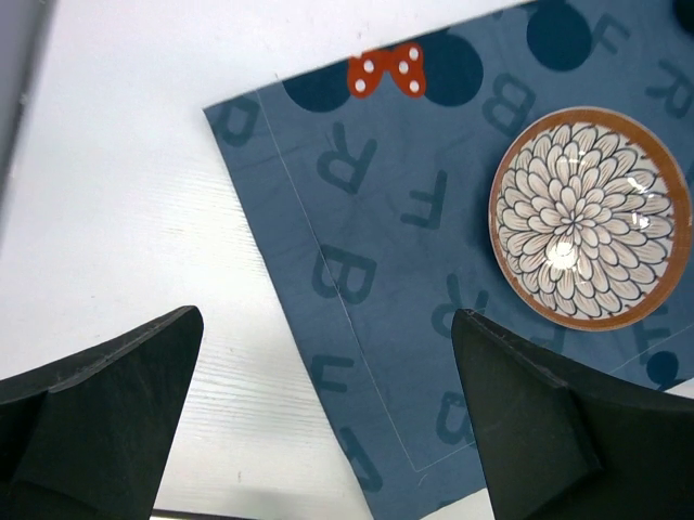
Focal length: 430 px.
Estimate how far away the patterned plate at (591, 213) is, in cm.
39.5
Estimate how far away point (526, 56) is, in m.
0.415
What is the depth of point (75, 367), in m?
0.089
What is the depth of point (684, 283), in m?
0.426
